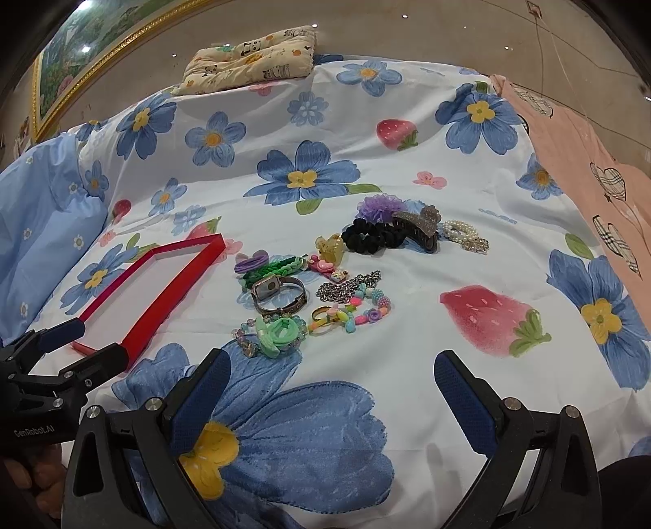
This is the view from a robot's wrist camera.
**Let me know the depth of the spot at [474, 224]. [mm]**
The camera is 358 mm from the spot at [474, 224].

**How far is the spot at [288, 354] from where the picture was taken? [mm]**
Its depth is about 205 mm.

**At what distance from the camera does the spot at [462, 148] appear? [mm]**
501 mm or so.

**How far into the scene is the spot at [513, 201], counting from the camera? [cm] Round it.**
About 40 cm.

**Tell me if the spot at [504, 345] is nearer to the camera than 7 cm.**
No

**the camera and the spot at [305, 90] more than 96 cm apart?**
No

